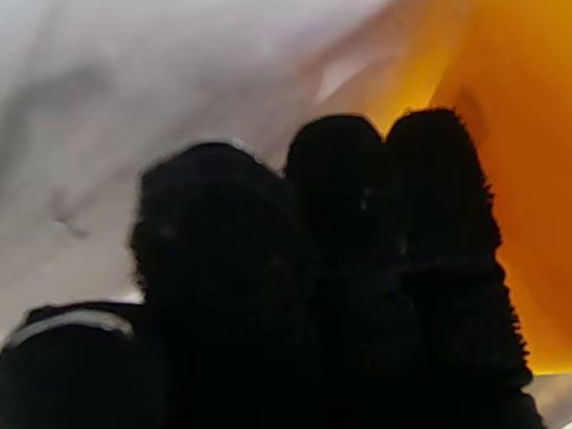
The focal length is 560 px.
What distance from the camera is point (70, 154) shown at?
0.077m

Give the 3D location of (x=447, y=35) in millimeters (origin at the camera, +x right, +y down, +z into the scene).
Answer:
(31, -34, 104)

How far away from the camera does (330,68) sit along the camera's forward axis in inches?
3.62

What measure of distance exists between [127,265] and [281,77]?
0.194 ft

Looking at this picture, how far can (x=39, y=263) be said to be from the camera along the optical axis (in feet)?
0.330

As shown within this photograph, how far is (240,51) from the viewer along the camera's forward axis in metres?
0.076

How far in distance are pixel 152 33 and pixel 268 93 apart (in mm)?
27

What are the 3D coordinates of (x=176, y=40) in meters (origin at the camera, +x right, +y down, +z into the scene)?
(-0.012, -0.020, 0.068)

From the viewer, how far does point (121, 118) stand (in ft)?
0.248

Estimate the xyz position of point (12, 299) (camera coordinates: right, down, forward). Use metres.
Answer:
(-0.050, 0.016, 0.108)

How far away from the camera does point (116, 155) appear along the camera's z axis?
83 mm

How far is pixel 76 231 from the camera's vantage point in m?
0.097

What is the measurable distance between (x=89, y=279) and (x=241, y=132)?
0.156 feet

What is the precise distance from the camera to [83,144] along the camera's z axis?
7.7 centimetres

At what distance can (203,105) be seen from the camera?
8.3cm
